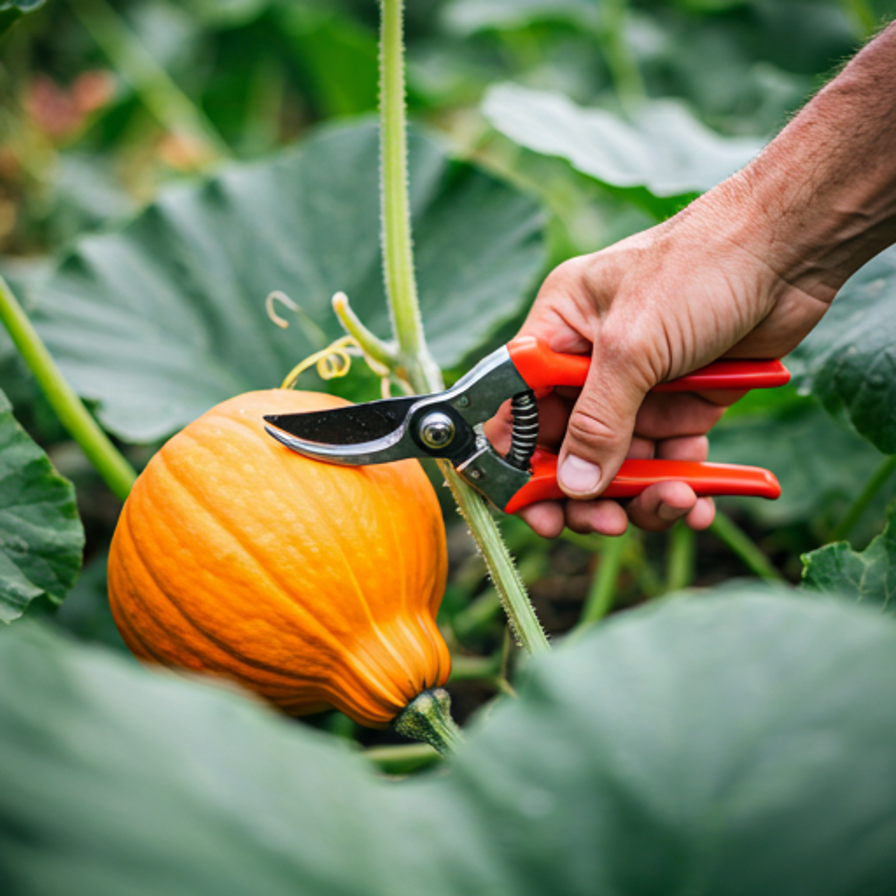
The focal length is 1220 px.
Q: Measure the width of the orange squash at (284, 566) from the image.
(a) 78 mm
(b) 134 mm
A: b
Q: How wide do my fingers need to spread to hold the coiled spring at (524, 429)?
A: 11 mm
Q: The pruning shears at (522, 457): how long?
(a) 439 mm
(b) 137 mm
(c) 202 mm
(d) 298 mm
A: c
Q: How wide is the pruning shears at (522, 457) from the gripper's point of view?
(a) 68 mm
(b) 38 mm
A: a
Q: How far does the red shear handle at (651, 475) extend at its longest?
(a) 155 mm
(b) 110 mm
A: b
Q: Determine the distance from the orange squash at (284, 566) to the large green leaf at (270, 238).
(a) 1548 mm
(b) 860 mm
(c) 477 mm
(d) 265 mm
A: d
